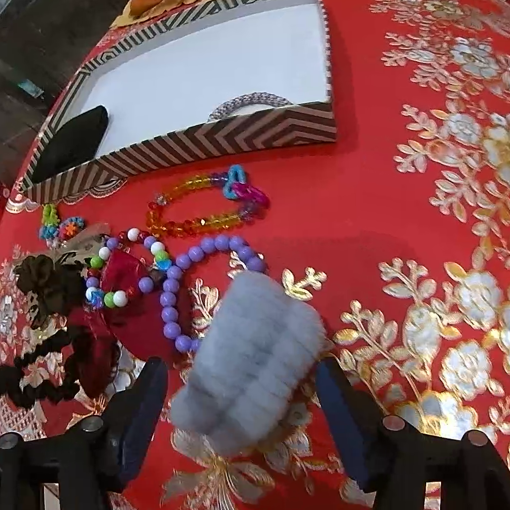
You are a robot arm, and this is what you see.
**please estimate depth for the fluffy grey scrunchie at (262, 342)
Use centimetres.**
12.1 cm

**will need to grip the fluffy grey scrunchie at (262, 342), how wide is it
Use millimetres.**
44 mm

